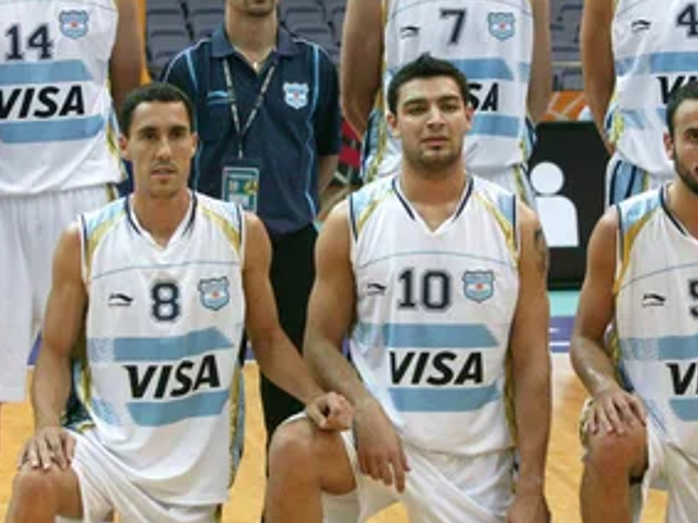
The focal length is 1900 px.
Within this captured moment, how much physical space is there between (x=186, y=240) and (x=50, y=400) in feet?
1.82

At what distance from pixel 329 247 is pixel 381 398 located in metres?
0.44

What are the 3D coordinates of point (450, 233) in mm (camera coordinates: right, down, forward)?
(276, -77, 5184)

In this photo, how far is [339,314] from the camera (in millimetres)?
5252

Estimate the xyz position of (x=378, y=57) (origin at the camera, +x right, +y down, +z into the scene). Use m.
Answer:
(0.09, -0.65, 6.04)

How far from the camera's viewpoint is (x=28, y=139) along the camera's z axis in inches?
229

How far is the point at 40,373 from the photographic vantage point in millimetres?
5060

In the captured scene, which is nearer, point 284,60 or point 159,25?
point 284,60

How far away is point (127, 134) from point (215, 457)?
0.90 m

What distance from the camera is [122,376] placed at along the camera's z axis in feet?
16.6

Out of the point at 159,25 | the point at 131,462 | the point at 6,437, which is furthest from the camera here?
the point at 159,25

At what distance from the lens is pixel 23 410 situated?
873 centimetres

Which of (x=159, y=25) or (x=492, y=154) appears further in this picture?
(x=159, y=25)

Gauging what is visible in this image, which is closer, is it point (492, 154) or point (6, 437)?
point (492, 154)

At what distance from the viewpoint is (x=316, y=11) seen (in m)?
15.1

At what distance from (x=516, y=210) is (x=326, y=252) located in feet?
1.78

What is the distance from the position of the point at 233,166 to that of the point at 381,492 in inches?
49.1

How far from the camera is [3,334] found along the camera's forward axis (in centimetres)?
589

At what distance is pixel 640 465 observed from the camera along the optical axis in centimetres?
505

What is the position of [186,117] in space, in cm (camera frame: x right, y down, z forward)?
(-43, -38, 507)

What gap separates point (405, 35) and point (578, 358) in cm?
125

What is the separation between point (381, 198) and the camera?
5.25 metres

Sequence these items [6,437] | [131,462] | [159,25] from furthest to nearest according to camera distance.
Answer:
[159,25] > [6,437] > [131,462]
